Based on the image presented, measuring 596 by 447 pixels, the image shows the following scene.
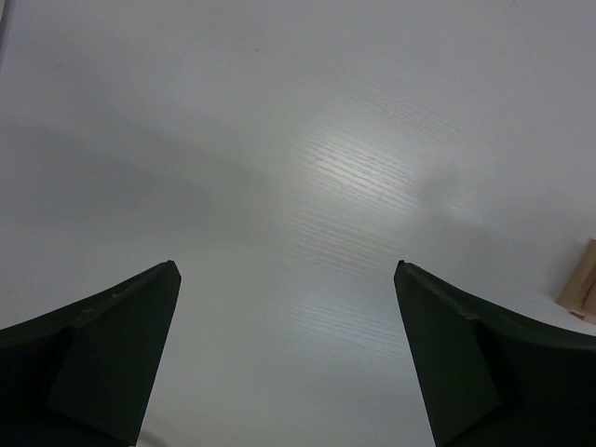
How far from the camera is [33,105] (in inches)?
10.21

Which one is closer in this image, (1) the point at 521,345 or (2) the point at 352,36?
(1) the point at 521,345

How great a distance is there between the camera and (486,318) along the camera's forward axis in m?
0.085

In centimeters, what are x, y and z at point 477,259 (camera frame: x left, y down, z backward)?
(-16.7, 3.4, -34.6)

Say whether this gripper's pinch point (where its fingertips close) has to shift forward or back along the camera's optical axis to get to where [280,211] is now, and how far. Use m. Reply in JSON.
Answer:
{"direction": "forward", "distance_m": 0.156}

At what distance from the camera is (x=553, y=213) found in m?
0.347

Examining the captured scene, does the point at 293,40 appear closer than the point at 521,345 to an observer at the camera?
No

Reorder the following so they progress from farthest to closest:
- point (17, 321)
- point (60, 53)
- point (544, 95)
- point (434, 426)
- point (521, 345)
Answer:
point (544, 95), point (17, 321), point (60, 53), point (434, 426), point (521, 345)

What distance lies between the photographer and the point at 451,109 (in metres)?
0.307

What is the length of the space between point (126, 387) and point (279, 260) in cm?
21.4

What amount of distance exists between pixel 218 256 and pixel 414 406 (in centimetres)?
25.9

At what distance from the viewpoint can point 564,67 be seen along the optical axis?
12.31 inches

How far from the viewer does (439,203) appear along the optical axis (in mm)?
326

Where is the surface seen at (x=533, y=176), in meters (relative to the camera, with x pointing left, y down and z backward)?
(-0.214, -0.044, -0.334)

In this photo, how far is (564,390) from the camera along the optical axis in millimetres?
55

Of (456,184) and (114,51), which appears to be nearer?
(114,51)

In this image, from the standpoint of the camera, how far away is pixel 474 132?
315 mm

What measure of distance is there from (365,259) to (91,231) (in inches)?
9.00

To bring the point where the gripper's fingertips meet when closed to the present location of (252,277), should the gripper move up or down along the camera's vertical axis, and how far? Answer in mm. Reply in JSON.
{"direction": "down", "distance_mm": 28}

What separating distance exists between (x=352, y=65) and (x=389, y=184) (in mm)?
102

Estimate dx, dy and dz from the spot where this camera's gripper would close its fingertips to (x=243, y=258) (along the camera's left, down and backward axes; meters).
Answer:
(0.043, 0.011, -0.162)

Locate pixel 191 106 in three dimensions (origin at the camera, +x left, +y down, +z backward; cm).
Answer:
(8.4, -8.9, -27.6)

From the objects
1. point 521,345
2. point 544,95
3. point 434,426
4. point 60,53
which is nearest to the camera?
point 521,345

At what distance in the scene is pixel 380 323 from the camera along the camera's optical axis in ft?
1.138

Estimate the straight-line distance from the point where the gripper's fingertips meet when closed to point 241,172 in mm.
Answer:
161

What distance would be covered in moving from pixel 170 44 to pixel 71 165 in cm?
11.7

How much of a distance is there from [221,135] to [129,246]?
4.57 inches
